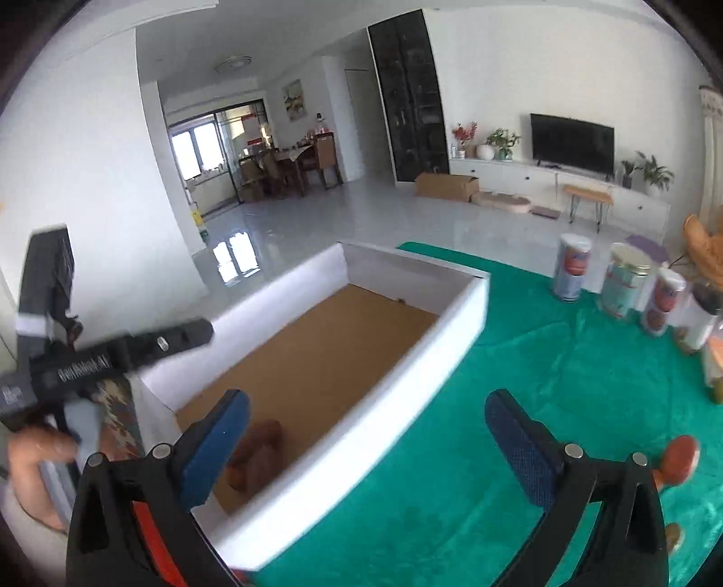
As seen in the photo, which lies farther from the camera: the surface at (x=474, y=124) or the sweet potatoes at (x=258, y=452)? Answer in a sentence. The surface at (x=474, y=124) is farther.
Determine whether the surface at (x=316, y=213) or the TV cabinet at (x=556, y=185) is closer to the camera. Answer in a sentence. The closer one is the TV cabinet at (x=556, y=185).
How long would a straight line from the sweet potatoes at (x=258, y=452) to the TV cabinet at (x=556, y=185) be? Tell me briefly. ~2.87m
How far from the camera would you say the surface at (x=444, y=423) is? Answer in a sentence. I'd say 0.31m.
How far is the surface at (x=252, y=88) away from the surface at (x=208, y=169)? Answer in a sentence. It's about 1.79m.
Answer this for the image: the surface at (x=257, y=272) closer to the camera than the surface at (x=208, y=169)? Yes.
